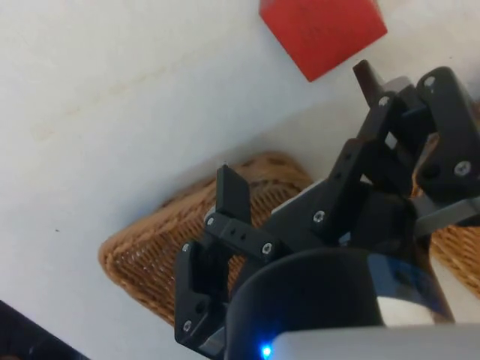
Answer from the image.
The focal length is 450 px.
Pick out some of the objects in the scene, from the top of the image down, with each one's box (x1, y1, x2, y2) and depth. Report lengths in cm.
1. red box: [260, 0, 387, 81], 23.7 cm
2. brown wicker basket: [99, 153, 312, 324], 39.7 cm

